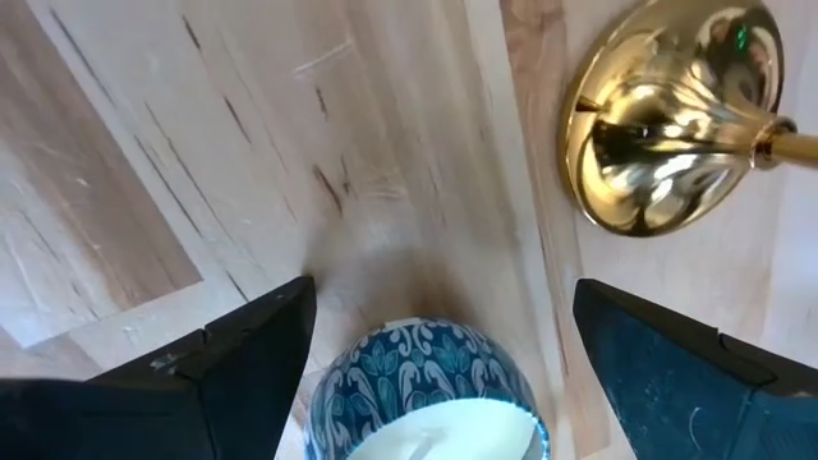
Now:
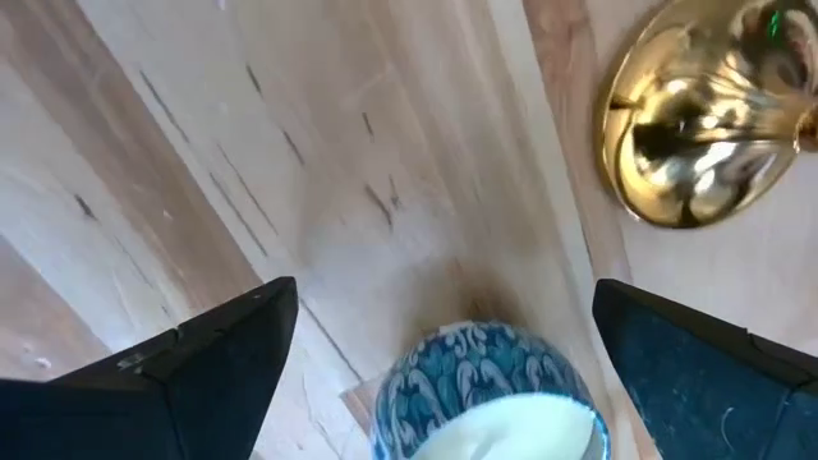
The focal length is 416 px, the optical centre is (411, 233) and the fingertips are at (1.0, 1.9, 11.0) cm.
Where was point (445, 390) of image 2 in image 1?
[385, 391]
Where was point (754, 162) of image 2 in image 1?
[708, 177]
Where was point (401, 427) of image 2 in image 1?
[336, 428]
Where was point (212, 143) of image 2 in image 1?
[140, 103]
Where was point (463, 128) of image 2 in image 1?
[425, 115]
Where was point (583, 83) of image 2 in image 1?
[551, 79]
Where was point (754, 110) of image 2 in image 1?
[716, 123]
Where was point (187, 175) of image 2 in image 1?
[106, 136]
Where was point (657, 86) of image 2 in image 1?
[623, 90]
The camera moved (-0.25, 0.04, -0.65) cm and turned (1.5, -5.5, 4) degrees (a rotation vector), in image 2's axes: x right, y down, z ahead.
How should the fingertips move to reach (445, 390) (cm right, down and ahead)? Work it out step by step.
In image 1: (385, 391)
Lens distortion: small
Without the rotation = (385, 391) rotated by (-1.5, 5.5, -4) degrees = (436, 404)
Disparity in y = 404 - 390 = 14 px
Pixels from centre = 404 - 233 = 171 px
Depth = (focal length * move down - pixels from centre * move ahead) / disparity = (416 * 0.04 - 171 * (-0.65)) / 14 = (16.64 - (-111.15)) / 14 = 127.79 / 14 = 9.1 cm
Right of the camera = (x - centre x) * depth / focal length = (445 - 411) * 9.1 / 416 = 0.7 cm
Down from the camera = (y - centre y) * depth / focal length = (390 - 233) * 9.1 / 416 = 3.4 cm
From the fingertips = (right, down, depth) - fingertips = (0.7, 3.4, 9.1) - (1.0, 1.9, 11.0) = (-0.3, 1.5, -1.9) cm
Would the fingertips close on that exact spot? yes
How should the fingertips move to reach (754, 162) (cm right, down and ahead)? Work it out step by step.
In image 1: (708, 177)
Lens distortion: small, but there's too little parallax to triangulate reliably
Depth by eye ≈ 10.4 cm
Right of the camera = (x - centre x) * depth / focal length = (754 - 411) * 10.4 / 416 = 8.6 cm
Down from the camera = (y - centre y) * depth / focal length = (162 - 233) * 10.4 / 416 = -1.8 cm
From the fingertips = (right, down, depth) - fingertips = (8.6, -1.8, 10.4) - (1.0, 1.9, 11.0) = (7.6, -3.7, -0.6) cm
Would the fingertips close on that exact spot? no
